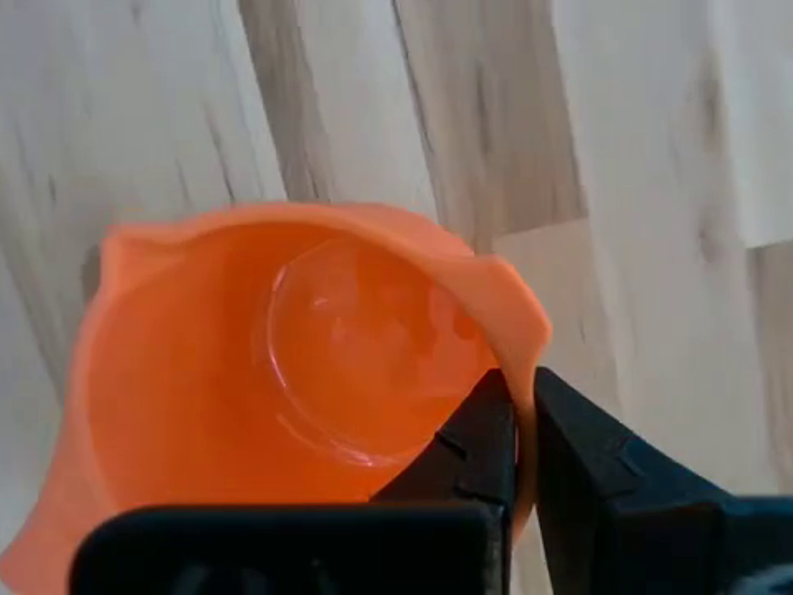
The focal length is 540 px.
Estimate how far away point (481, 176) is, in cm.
16.1
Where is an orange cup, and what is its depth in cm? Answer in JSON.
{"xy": [298, 329], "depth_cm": 13.6}
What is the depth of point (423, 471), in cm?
6.5
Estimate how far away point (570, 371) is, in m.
0.169
